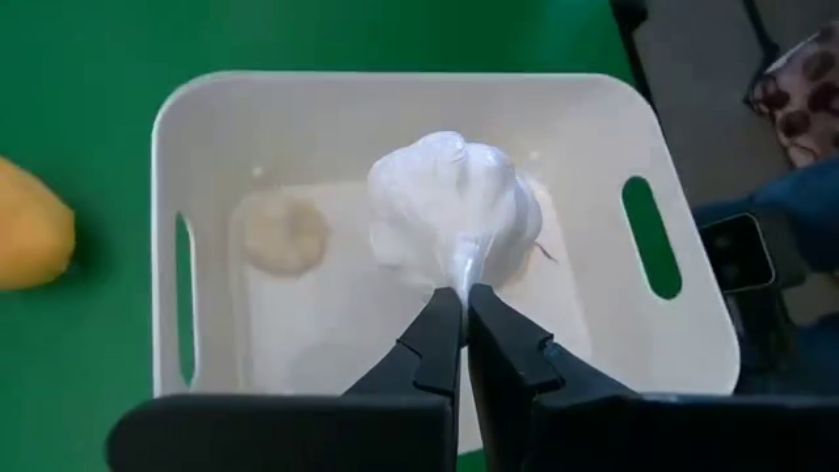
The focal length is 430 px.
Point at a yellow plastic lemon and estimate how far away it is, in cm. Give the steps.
Location: (36, 216)
Edge pixels: (37, 178), (37, 285)
Size in the image = 285 - 178 = 107 px
True size ≈ 4.2 cm
Depth = focal length · true size / size in the image = 430 · 4.2 / 107 = 16.9 cm
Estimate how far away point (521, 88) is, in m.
0.177
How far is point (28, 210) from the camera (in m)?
0.157
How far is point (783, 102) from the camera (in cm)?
128.3
